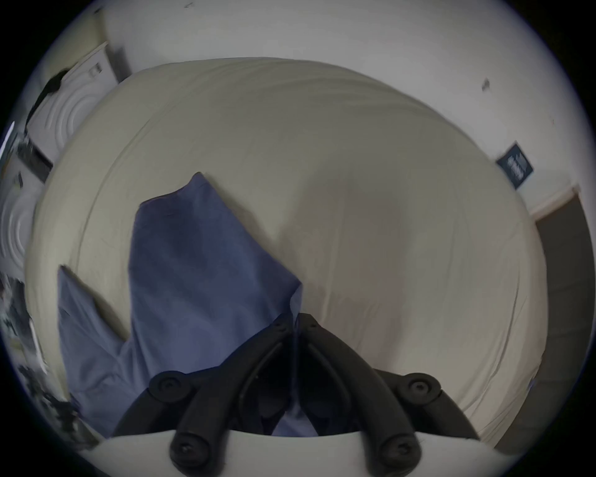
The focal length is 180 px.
Which sits closer to the camera, the surface at column 424, row 337 or the surface at column 411, row 179, in this frame?
Answer: surface at column 424, row 337
Which sits closer to the camera, the surface at column 396, row 268 or the surface at column 227, row 147, in this frame?
Answer: surface at column 396, row 268
Which sits closer to the camera, the surface at column 356, row 137 or the surface at column 363, row 276, in this frame?
Answer: surface at column 363, row 276
Depth reading at the surface at column 310, row 185 in mm?
Answer: 157
How far is the surface at column 227, row 147 away from the surface at column 363, row 276 in mm?
Answer: 188
